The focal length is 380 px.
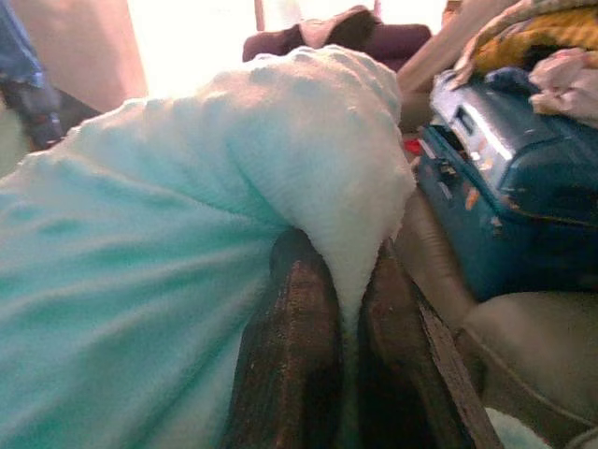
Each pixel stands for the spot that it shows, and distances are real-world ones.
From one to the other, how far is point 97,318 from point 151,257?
0.02 m

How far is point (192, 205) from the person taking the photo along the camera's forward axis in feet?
0.35

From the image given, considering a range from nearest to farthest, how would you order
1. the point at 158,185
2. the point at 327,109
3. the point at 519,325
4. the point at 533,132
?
the point at 327,109 → the point at 158,185 → the point at 519,325 → the point at 533,132

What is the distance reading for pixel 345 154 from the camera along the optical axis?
0.254 ft

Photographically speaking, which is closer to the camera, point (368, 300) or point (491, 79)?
point (368, 300)

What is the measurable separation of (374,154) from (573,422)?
1.586ft

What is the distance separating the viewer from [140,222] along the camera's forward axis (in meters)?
0.11

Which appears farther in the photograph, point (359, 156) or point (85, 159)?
point (85, 159)

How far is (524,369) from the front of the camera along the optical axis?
18.49 inches

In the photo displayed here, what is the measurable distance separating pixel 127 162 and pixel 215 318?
0.224 ft

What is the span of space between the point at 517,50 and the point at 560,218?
46.2 cm

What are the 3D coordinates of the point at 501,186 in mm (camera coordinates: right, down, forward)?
(325, -49, 612)

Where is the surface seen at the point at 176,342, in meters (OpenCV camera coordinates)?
(-0.028, 0.028, 0.084)

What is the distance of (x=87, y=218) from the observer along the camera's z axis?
115 mm

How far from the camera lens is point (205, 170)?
0.11m

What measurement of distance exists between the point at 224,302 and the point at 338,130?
0.05 metres

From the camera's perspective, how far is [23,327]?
0.09 m

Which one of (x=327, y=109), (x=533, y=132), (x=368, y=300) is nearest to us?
(x=368, y=300)

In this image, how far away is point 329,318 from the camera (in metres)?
0.06

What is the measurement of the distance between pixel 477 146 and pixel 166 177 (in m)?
0.74

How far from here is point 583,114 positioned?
0.64 meters

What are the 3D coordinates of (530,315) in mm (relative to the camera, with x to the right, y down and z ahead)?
(323, 139, 530)
